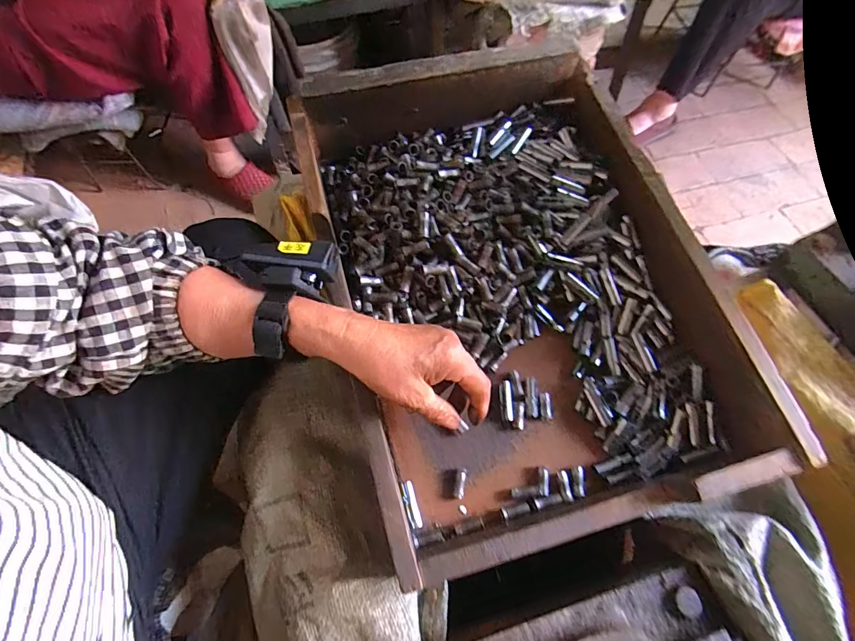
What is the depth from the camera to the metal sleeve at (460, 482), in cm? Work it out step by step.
Opposite edges: (461, 468), (457, 499)
True span across the line of sight: about 2.9 cm
Span in the image = sqrt((461 - 457)^2 + (499 - 468)^2) = 31 px
Focal length: about 410 px
Depth = focal length * true span / span in the image = 410 * 2.9 / 31 = 38.4 cm
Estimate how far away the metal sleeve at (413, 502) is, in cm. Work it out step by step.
Opposite edges: (404, 481), (418, 530)
True span across the line of sight: about 4.5 cm
Span in the image = sqrt((418 - 404)^2 + (530 - 481)^2) = 51 px
Depth = focal length * true span / span in the image = 410 * 4.5 / 51 = 36.2 cm
